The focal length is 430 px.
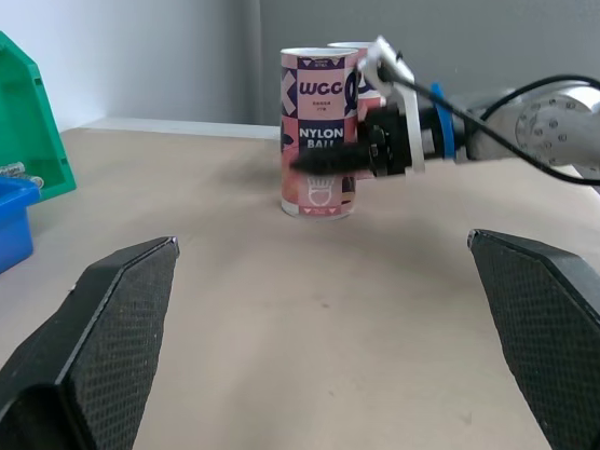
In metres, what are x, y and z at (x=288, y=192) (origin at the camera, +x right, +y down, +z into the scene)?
(-0.010, -0.031, 0.398)

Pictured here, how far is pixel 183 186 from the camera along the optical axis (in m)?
0.500

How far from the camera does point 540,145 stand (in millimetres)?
319

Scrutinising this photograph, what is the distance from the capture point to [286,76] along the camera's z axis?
0.363 m

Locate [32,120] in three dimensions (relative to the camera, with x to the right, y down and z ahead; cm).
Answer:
(-30.5, -12.0, 47.6)

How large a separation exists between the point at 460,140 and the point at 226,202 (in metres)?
0.243

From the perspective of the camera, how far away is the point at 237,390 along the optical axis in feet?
0.747

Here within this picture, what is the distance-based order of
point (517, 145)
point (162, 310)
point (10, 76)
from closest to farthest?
point (162, 310)
point (517, 145)
point (10, 76)

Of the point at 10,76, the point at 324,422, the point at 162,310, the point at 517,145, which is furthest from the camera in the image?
the point at 10,76

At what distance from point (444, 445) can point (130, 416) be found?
16.9 centimetres

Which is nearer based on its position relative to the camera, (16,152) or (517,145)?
(517,145)

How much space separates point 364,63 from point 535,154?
0.156 metres

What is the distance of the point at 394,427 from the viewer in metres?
0.204

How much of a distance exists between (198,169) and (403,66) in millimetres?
305

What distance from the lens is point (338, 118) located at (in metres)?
0.362

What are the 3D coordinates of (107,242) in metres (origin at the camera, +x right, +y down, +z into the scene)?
(-0.173, 0.015, 0.381)

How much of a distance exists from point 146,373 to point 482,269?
0.254 ft

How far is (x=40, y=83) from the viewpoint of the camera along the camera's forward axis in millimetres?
463

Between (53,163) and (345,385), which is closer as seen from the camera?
(345,385)

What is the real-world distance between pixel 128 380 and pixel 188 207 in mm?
386

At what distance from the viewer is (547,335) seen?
0.073m

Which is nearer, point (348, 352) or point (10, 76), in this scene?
point (348, 352)

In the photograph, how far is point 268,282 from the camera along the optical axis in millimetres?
317
